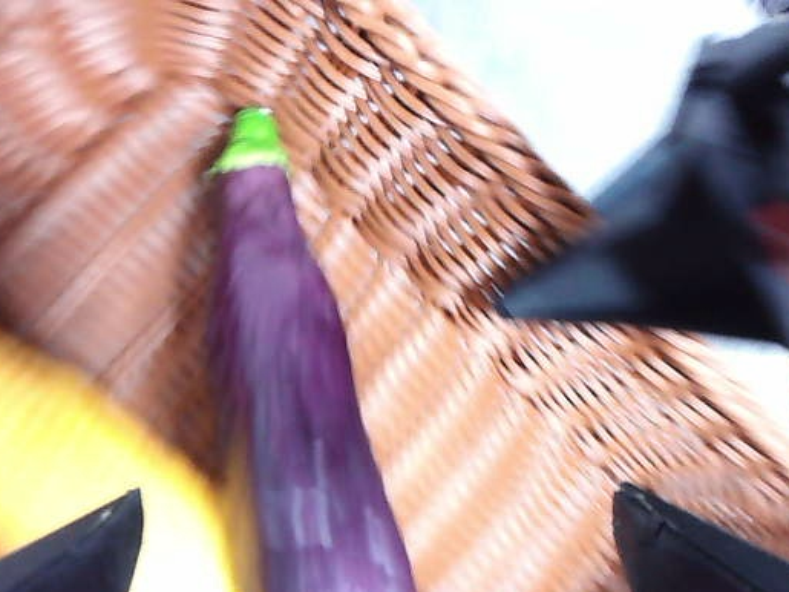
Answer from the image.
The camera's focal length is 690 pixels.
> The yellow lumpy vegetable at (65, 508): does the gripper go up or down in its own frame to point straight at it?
Down
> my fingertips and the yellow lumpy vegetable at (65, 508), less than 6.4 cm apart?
No
